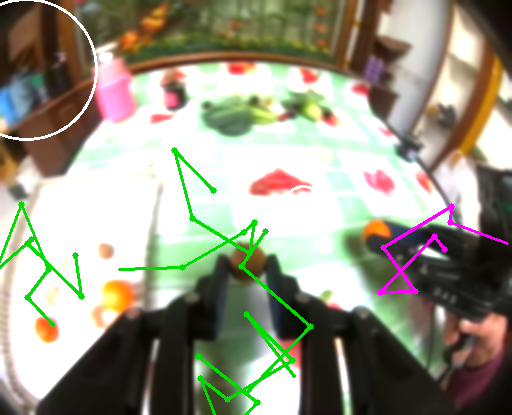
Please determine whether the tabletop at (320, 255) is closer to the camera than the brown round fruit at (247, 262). Nope
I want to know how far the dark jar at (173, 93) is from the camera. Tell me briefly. I'd say 33.7 centimetres.
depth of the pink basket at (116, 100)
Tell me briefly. 29.8 centimetres.
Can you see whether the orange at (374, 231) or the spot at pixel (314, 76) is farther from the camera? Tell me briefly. The spot at pixel (314, 76) is deeper.
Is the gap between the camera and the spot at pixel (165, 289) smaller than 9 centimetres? Nope
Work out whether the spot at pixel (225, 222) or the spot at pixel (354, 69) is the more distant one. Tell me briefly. It would be the spot at pixel (354, 69).
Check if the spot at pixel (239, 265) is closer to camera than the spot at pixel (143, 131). Yep
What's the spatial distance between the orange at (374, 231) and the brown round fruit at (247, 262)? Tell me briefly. Close to 13.2 centimetres.
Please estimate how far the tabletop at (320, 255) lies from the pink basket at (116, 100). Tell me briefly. It's about 46.0 centimetres.
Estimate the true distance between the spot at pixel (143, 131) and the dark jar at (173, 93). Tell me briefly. approx 10.4 centimetres
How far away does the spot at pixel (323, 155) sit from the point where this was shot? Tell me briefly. About 28.4 centimetres from the camera.
